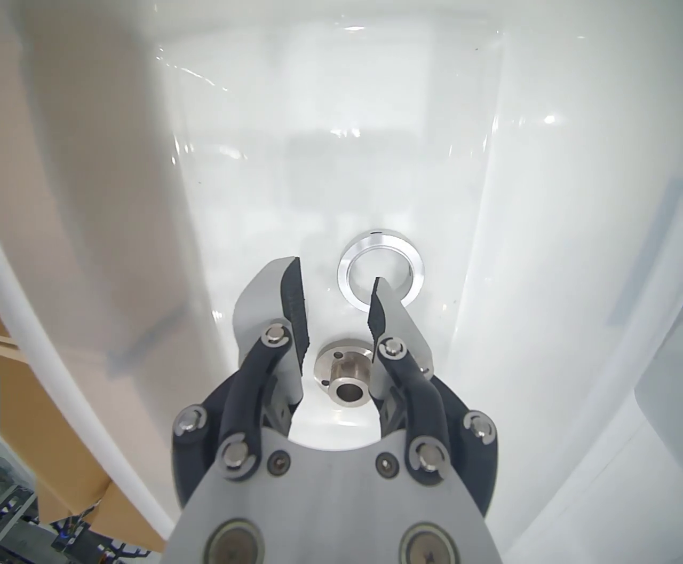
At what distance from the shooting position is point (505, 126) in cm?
11.8

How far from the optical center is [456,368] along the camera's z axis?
0.185 meters

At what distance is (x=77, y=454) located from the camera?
0.938 ft

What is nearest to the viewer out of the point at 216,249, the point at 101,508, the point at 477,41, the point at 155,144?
the point at 477,41

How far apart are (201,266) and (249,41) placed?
0.416 feet

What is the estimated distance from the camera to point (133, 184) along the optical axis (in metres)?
0.120

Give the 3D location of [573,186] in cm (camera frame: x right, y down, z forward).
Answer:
(12.5, -5.1, 12.5)

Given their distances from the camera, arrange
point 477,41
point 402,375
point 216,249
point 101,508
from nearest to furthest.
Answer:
point 402,375, point 477,41, point 216,249, point 101,508

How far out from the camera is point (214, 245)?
164 mm

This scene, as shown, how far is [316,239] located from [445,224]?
0.075m

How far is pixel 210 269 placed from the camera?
172mm

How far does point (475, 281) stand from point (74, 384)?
20.6cm

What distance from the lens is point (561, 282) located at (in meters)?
0.148

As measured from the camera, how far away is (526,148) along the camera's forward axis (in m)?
0.121

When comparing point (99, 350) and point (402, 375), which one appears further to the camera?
point (99, 350)

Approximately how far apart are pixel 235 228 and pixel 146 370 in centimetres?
9.4

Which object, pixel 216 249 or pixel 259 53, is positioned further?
pixel 216 249

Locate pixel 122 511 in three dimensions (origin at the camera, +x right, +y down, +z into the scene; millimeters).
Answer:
(-277, 297, 301)

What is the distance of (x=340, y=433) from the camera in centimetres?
22.6

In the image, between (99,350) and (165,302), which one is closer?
(99,350)

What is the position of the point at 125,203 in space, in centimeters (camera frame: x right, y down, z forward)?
(-9.9, -3.9, 11.6)

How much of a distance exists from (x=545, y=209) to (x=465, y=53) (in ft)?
0.285

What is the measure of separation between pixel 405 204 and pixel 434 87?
5.5 cm
